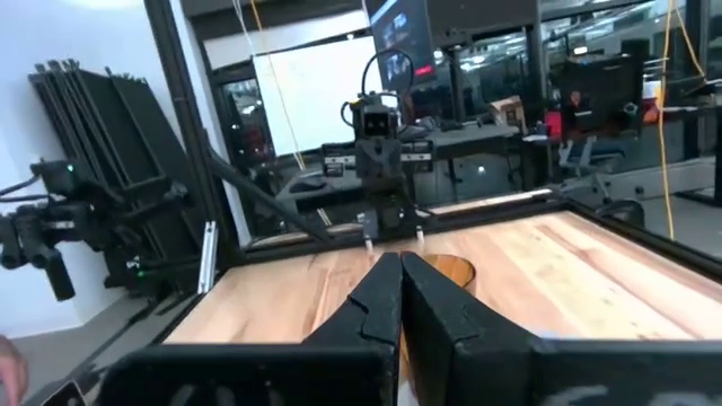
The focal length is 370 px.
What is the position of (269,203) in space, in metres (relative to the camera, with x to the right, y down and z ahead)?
(-0.210, -0.002, 0.779)

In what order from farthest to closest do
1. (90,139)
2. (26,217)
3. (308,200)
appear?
(90,139), (308,200), (26,217)

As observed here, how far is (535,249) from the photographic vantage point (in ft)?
1.993

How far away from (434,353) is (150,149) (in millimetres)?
3136

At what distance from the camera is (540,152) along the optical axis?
8.055ft

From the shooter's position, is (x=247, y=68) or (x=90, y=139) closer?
(x=90, y=139)

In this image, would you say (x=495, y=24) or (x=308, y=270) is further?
(x=495, y=24)

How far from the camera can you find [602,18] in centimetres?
312.9

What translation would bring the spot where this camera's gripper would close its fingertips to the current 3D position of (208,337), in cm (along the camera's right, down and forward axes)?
(-24.0, 17.3, 41.4)

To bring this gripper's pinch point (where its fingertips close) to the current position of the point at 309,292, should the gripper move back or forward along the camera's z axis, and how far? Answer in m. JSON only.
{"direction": "forward", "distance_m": 0.502}

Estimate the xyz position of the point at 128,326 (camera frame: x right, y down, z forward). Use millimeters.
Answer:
(-1712, 873, 2590)

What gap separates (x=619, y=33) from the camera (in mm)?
3121

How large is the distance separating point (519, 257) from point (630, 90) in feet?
7.276

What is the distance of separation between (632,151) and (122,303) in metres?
4.452

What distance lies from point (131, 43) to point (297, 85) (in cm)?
141.9

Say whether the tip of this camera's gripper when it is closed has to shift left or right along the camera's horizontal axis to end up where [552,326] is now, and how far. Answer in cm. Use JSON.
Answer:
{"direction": "right", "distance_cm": 19.8}

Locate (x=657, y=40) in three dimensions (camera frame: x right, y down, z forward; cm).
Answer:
(183.5, -104.3, 229.9)

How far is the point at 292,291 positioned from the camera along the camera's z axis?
62.8 cm

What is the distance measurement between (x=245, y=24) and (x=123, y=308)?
101.07 inches

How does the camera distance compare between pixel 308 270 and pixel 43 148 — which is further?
pixel 43 148

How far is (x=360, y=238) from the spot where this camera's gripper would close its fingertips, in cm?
68.1

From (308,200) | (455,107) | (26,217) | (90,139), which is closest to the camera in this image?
(26,217)

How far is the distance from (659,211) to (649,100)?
3.598 ft

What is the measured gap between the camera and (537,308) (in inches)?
17.68

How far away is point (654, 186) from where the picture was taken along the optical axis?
3.118 m

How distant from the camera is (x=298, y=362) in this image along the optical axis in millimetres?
34

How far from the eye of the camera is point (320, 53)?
121.42 inches
